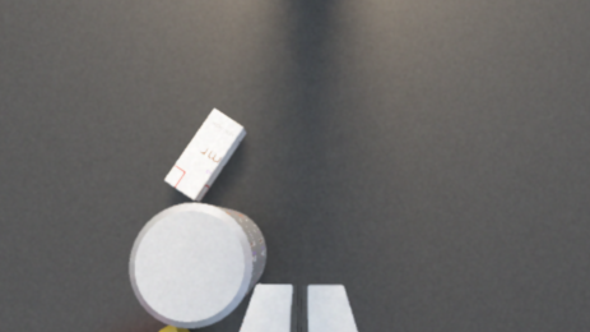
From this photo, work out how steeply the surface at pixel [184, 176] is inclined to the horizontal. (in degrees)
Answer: Around 0°.
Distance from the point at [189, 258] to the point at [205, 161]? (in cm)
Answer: Around 11.6 centimeters.
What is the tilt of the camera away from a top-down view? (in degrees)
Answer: Around 6°.
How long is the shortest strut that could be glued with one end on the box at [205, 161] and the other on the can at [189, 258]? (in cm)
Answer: Around 1.0 centimeters.
